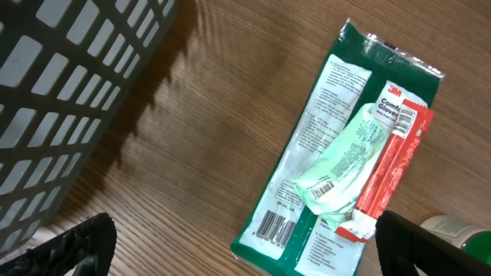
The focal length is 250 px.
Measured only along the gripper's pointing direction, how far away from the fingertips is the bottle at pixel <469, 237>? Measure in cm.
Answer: 10 cm
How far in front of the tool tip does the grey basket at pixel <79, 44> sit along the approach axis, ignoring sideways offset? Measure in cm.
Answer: 11 cm
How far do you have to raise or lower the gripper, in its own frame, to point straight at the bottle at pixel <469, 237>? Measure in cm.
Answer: 11 cm down
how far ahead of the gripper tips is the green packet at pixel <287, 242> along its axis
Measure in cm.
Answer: 12 cm
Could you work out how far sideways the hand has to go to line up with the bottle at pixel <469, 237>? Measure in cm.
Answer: 21 cm right
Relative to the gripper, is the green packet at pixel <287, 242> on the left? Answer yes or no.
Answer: no
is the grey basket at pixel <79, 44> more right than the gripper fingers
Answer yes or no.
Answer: no
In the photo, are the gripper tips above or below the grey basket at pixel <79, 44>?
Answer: below
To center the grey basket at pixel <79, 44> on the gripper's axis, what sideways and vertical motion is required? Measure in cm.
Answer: 11 cm left, 6 cm up
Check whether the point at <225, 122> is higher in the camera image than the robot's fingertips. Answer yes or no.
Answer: yes
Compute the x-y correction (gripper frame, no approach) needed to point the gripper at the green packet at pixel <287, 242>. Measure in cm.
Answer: 4 cm right, 15 cm down
